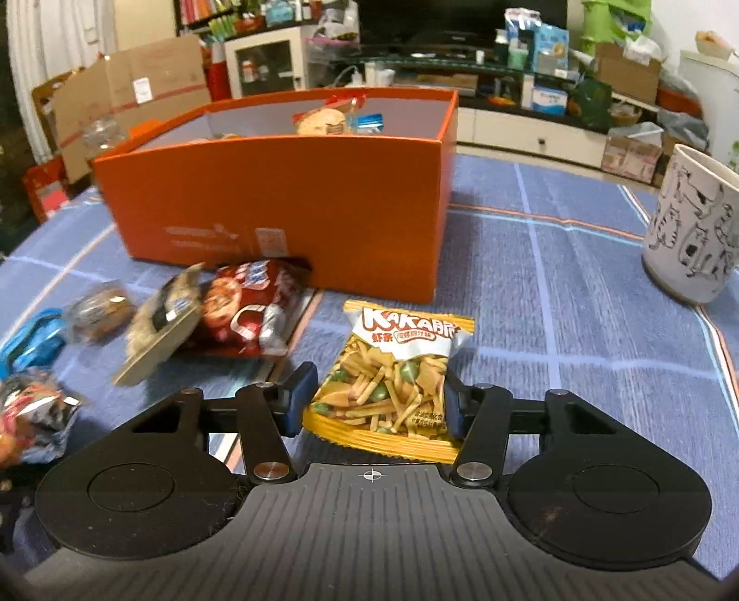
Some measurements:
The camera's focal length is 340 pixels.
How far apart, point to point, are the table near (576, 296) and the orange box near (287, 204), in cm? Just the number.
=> 19.4
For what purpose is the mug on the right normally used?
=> Holding and drinking beverages
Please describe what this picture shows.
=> A black gripper is positioned around a small yellow and white snack packet on a blue patterned tablecloth, with other wrapped items, an orange box and a mug nearby, and a cluttered room behind.
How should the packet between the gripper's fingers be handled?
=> Grip it gently to avoid crushing the contents.
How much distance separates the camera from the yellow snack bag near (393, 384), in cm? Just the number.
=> 11.5
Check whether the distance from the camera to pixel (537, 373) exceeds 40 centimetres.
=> Nope.
